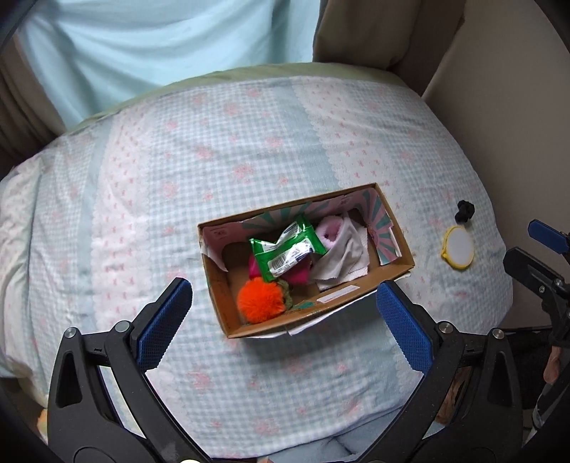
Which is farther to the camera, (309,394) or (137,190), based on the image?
(137,190)

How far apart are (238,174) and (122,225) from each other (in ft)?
0.955

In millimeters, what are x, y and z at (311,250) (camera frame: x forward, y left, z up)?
(343, -42, -48)

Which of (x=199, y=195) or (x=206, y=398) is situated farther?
(x=199, y=195)

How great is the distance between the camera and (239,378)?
30.8 centimetres

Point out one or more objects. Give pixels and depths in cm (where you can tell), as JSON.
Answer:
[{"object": "green wipes packet", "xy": [285, 253], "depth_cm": 34.4}, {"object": "blue checked quilt", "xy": [214, 160], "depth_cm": 46.3}, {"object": "white cloth", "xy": [344, 258], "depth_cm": 36.1}, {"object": "black scrunchie", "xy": [465, 210], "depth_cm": 43.7}, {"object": "orange pompom", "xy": [257, 299], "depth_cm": 30.7}, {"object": "wall", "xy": [499, 107]}]

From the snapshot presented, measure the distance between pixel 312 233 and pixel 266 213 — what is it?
0.083 m

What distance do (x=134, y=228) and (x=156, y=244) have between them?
73 mm

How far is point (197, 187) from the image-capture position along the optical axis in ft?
1.432

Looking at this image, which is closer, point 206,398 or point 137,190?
point 206,398

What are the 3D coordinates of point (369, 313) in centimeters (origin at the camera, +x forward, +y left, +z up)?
(37.3, -16.1, -18.0)

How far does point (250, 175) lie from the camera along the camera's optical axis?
1.502 feet

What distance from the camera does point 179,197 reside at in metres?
0.424

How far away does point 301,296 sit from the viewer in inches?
14.86

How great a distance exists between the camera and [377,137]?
0.531 meters

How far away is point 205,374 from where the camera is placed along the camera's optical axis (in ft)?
0.999

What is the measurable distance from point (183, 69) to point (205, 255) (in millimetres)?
856

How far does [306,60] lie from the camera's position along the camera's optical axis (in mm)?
757
